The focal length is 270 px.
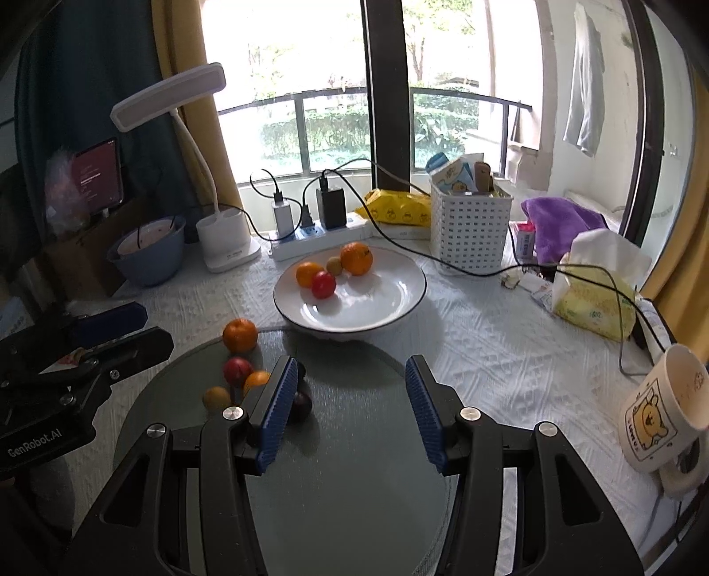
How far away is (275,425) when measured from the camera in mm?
81

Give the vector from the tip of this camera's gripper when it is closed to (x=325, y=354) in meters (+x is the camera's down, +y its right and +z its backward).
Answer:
(0.027, -0.026, -0.133)

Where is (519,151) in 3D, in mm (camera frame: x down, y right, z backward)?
(-996, 1215, -1499)

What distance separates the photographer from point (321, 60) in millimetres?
1294

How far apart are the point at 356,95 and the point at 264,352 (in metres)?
1.81

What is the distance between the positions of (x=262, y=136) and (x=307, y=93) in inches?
17.21

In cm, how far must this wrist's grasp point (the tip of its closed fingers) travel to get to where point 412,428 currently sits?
10.5

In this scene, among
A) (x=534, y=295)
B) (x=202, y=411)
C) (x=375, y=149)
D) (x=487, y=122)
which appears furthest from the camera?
(x=487, y=122)

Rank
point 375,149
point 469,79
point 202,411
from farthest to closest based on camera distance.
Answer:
point 469,79, point 375,149, point 202,411

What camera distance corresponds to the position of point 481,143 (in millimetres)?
1697

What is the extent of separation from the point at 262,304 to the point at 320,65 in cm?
177.1

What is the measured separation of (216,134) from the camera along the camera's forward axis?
35.9 cm

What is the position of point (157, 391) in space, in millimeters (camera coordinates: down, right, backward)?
(108, -205, -222)

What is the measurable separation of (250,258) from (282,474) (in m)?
0.35

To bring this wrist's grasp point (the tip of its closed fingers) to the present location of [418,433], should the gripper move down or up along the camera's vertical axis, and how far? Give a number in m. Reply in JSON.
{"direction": "down", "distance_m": 0.074}

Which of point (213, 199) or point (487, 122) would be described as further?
point (487, 122)

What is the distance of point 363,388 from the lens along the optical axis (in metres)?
0.23

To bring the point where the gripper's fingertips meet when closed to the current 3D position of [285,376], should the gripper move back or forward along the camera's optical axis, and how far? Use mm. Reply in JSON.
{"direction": "back", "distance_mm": 28}

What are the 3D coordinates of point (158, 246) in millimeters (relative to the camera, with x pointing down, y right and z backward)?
(-67, -298, -345)

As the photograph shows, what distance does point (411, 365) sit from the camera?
109 millimetres

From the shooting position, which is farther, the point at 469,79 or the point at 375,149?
the point at 469,79

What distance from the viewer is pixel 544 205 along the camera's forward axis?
343 mm

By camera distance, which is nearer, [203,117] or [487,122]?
[203,117]

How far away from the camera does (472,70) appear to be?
4.480 feet

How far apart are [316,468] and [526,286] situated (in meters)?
0.33

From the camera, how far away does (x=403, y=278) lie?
0.34 m

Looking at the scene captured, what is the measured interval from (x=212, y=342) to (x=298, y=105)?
178.0cm
